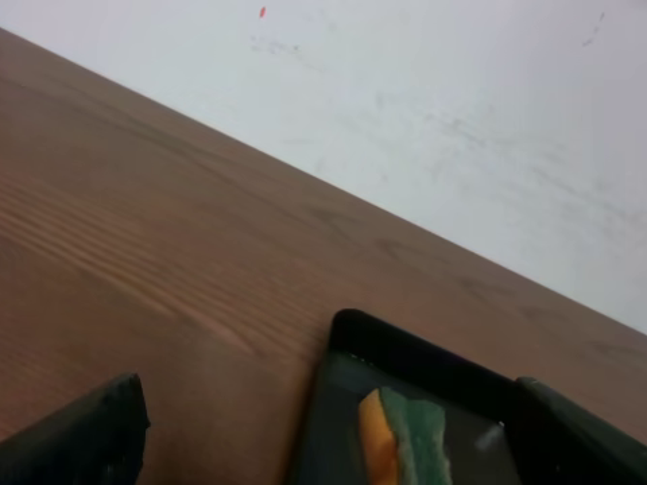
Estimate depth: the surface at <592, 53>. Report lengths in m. 0.496 metres
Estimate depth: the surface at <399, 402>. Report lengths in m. 0.290 metres
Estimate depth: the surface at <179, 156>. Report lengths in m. 0.510 metres
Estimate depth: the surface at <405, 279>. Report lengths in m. 0.493 metres
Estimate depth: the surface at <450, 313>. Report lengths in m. 0.474 metres
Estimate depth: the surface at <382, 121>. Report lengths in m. 0.565 metres
